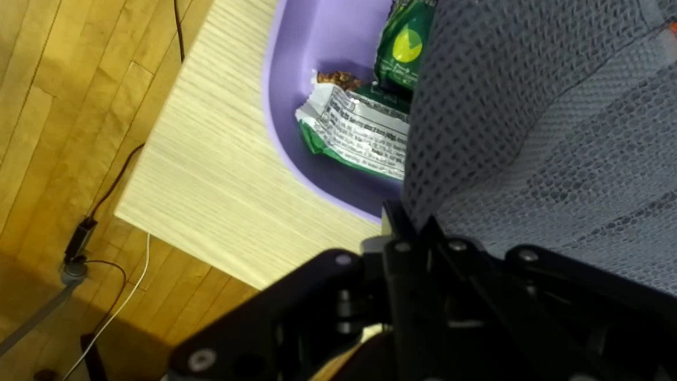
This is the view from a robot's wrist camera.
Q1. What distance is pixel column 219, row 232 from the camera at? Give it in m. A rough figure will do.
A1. That's 0.27 m.

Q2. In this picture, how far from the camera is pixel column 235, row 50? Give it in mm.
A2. The camera is 218 mm from pixel column 235, row 50.

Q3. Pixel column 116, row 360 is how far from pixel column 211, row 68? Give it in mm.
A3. Close to 1392 mm.

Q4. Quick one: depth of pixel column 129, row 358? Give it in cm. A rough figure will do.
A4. Pixel column 129, row 358 sits about 131 cm away.

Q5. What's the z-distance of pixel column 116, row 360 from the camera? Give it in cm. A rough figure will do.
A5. Pixel column 116, row 360 sits about 132 cm away.

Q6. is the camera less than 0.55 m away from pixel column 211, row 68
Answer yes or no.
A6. Yes

